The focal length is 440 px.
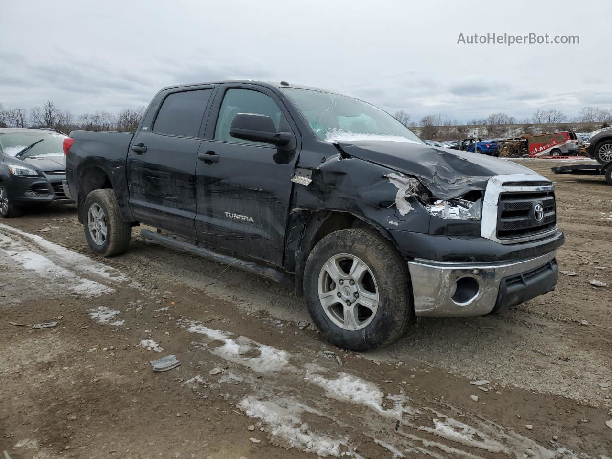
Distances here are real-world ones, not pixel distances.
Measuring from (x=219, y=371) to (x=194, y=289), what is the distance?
169cm

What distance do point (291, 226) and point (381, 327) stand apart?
41.3 inches

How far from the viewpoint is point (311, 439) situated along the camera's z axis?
223 cm

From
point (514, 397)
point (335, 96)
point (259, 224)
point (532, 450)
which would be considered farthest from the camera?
point (335, 96)

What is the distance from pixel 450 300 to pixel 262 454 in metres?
1.43

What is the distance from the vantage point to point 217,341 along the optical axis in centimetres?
329

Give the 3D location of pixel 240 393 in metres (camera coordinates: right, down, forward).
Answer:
(-0.39, 0.98, 2.62)

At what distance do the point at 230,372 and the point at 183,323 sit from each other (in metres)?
0.93

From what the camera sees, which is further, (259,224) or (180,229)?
(180,229)

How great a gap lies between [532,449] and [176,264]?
414 cm

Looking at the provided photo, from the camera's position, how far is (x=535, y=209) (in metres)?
3.04

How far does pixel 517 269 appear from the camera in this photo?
2834 millimetres

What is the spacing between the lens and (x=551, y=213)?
10.9ft

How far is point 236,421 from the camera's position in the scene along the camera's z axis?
2357mm

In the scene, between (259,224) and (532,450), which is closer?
(532,450)

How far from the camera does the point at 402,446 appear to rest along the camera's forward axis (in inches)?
86.2

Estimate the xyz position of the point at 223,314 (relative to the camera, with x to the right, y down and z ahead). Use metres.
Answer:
(-0.72, 0.73, 3.80)

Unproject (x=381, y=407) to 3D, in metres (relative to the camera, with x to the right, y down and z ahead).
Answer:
(0.43, 1.01, 2.50)

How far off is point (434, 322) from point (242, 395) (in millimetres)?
1780

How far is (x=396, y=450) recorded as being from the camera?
85.0 inches

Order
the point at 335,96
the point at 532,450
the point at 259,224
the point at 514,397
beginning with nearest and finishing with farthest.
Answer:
the point at 532,450, the point at 514,397, the point at 259,224, the point at 335,96

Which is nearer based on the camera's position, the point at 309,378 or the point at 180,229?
the point at 309,378

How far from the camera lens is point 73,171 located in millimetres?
5629
